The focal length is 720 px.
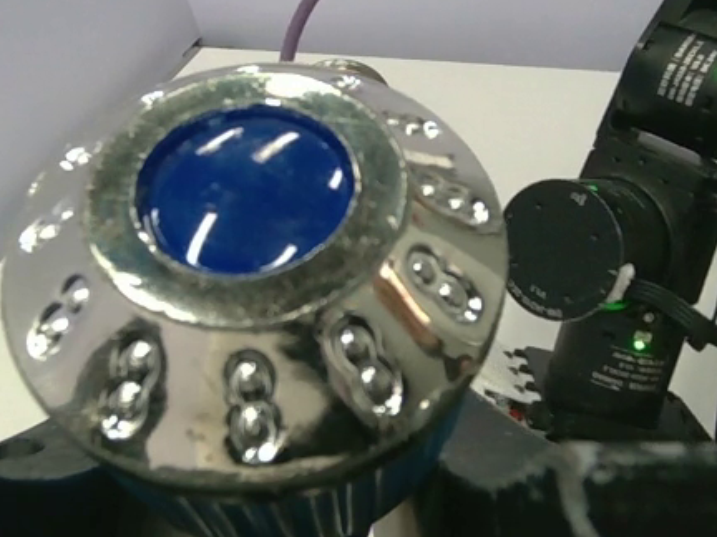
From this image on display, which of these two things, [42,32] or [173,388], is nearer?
[173,388]

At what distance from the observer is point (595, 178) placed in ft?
1.030

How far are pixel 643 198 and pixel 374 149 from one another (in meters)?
0.261

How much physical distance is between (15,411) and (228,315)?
2.092 feet

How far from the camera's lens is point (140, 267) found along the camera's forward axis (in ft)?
0.215

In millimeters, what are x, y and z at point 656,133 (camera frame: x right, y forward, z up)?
(131, 318, 60)

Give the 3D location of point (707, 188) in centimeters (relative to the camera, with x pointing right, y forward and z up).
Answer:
(14.6, 30.4, 3.4)

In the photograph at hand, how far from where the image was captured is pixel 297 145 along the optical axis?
0.072 m

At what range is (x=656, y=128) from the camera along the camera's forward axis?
1.037 ft

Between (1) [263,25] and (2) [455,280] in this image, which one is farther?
(1) [263,25]

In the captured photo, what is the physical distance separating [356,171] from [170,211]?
0.060 feet

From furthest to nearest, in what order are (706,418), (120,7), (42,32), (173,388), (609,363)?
(120,7), (42,32), (706,418), (609,363), (173,388)

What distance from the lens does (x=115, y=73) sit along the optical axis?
921mm

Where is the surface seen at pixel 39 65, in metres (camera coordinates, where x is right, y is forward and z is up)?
(-0.370, 0.806, 0.235)

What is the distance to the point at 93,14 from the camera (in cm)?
86.8

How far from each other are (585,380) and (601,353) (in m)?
0.015

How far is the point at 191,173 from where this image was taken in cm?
7.1

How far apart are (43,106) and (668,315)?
743mm

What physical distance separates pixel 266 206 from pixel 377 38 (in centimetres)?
91.8

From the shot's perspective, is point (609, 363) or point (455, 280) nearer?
point (455, 280)

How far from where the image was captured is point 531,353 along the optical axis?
38.4 centimetres

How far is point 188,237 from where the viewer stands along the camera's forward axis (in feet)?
0.220

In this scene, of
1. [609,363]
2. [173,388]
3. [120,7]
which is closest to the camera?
[173,388]
